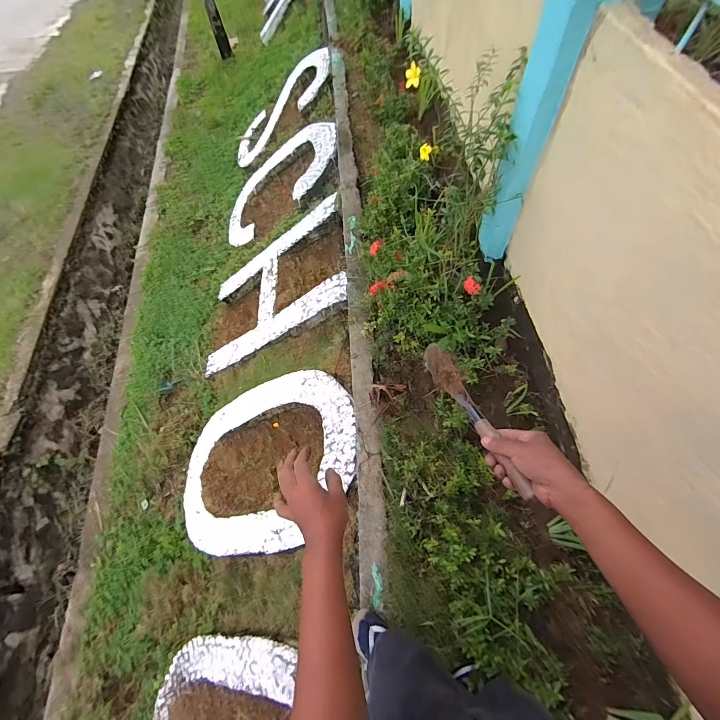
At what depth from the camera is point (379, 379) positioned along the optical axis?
1.489 metres

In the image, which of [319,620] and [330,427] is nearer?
[319,620]

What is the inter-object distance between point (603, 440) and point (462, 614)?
630mm

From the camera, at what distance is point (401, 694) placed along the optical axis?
50.8 cm

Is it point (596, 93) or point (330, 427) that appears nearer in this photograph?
point (596, 93)

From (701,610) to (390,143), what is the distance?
226.3 centimetres

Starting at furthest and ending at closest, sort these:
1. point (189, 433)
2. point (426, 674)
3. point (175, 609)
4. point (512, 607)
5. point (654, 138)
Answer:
point (189, 433)
point (175, 609)
point (512, 607)
point (654, 138)
point (426, 674)

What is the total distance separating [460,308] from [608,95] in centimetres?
74.5

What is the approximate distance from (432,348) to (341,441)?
97.5 centimetres

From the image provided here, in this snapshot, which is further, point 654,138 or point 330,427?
point 330,427

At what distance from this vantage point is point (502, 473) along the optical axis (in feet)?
1.523

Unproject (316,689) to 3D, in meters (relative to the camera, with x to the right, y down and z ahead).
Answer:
(-0.038, 0.289, 0.316)

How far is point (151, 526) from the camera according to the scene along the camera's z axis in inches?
93.52

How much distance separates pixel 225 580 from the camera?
1.780 m

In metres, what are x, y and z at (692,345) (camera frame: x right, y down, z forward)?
(0.661, -0.028, 0.717)

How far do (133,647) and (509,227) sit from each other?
2.866 m

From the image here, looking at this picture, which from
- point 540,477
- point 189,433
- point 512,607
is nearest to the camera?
point 540,477

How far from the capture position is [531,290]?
1.383 m

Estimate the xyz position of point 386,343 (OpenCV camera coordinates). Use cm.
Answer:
(11.1, -7.0, 149.9)

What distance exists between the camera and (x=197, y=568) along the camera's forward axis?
206.8cm

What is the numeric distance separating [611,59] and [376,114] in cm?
195.5

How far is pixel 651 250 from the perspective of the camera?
0.797m

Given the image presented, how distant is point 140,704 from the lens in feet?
6.049
